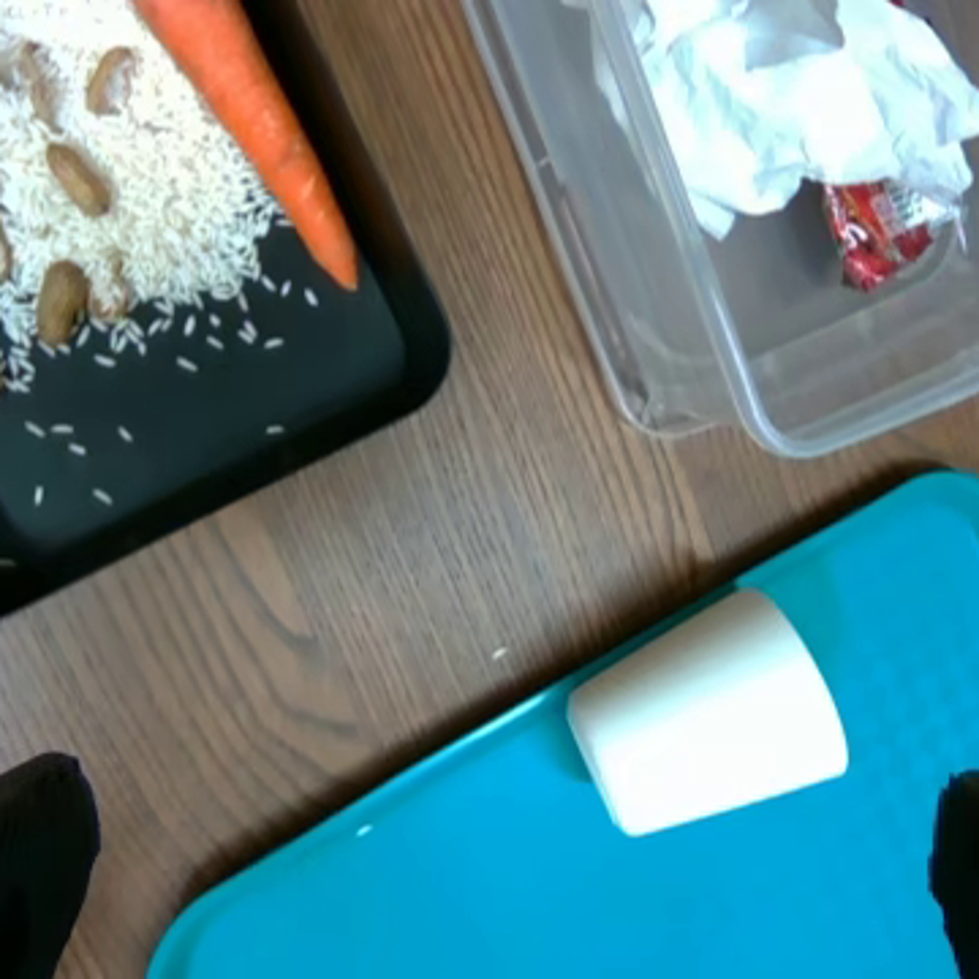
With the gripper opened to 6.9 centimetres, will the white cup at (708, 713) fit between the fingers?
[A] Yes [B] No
[B]
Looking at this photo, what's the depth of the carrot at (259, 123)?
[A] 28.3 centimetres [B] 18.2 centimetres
[A]
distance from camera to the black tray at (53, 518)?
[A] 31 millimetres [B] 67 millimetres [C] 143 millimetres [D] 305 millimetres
[D]
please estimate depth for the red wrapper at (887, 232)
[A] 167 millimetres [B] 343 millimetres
[B]
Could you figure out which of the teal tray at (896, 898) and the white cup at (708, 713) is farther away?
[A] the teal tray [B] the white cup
[A]
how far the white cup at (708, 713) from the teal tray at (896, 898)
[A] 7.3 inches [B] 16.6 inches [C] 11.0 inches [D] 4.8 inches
[A]
